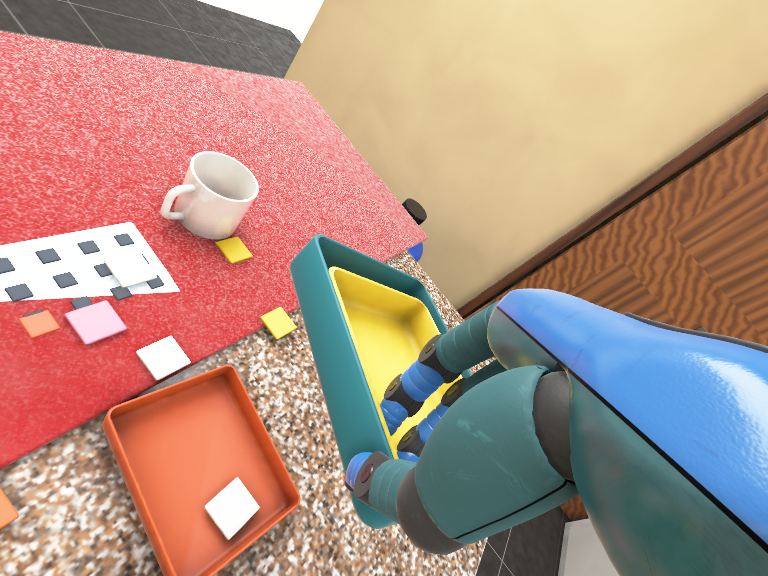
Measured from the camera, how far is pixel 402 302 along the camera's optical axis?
0.277m

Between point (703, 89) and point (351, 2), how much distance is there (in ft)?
4.994

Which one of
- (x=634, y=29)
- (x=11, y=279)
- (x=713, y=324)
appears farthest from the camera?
(x=713, y=324)

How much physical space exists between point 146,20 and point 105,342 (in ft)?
8.447

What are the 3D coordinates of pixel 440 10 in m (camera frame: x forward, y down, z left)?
(1.630, -1.201, -0.244)

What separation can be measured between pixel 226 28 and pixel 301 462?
10.461ft

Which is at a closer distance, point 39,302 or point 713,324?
point 39,302

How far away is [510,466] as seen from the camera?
0.254 ft

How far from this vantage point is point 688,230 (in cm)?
137.7

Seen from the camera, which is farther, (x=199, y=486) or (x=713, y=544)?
(x=199, y=486)

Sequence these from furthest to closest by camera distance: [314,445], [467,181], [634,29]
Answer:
[467,181] → [634,29] → [314,445]

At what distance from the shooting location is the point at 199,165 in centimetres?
57.7

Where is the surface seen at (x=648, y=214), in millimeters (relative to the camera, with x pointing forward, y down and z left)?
(1422, -277, -998)

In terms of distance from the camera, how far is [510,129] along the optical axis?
5.395 ft

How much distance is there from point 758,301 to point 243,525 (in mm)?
1767

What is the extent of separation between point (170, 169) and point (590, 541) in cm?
222.3

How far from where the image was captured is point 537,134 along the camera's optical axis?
5.246 ft

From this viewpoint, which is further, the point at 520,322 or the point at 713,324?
the point at 713,324

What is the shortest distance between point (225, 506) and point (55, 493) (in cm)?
15.3

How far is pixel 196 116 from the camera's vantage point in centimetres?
74.1

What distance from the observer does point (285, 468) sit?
45.1 cm

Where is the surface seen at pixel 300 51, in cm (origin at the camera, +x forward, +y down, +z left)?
(203.3, -127.6, 45.0)

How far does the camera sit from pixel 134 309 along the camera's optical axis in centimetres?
47.0
